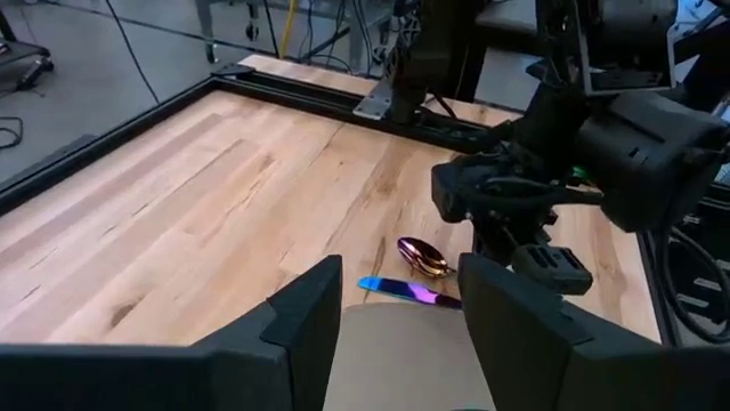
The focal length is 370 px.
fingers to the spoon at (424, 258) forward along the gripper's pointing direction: 28 centimeters
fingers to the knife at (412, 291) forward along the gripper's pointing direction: 24 centimeters
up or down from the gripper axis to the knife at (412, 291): down
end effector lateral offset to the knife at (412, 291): right: 4 centimeters
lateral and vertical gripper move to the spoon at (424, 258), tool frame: right: 5 centimeters, then down: 14 centimeters
